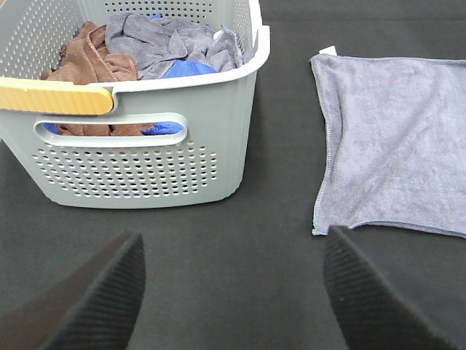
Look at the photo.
Is the basket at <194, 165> further left than the gripper is?
A: No
B: Yes
B

From the fingertips, how far forward (along the gripper axis) is the blue cloth at <182, 68>?
A: 76 cm
B: 39 cm
B

Q: lateral offset of the blue cloth at <182, 68> from the end effector's fingertips.
A: 6 cm to the right
B: 6 cm to the left
B

The gripper must shift which way to line up with the brown cloth at <88, 63>, left or right?
A: right
B: left
B

What distance along the pointing axis separates the jaws from the brown cloth at <88, 63>?
A: 18 cm
B: 4 cm
C: 9 cm
D: 37 cm
D

